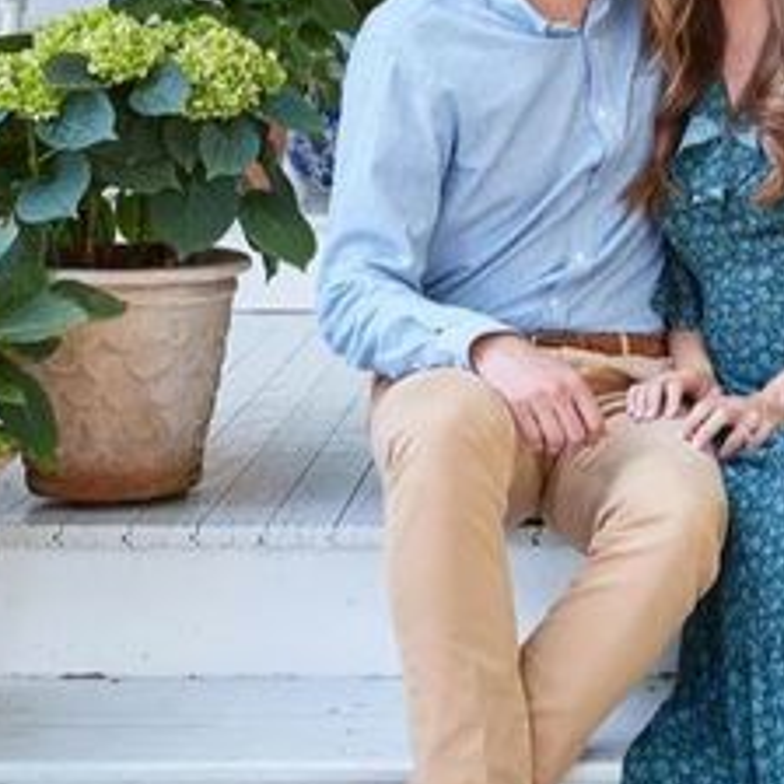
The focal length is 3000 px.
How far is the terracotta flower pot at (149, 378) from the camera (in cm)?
318.9
